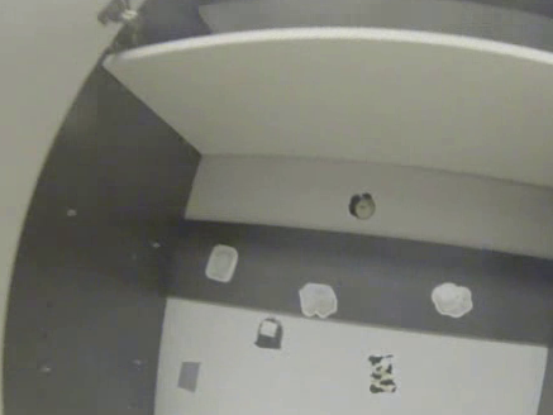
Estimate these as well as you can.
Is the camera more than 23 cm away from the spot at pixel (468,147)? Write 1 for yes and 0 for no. 1
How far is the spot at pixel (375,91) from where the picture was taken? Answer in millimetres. The spot at pixel (375,91) sits about 368 mm away.
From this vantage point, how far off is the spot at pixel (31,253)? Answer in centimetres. 30.0 cm or so.
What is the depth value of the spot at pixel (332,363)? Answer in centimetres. 43.7 cm from the camera.
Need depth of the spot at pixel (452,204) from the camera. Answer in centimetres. Approximately 47.1 cm.
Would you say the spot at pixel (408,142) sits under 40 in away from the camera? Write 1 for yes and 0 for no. 1
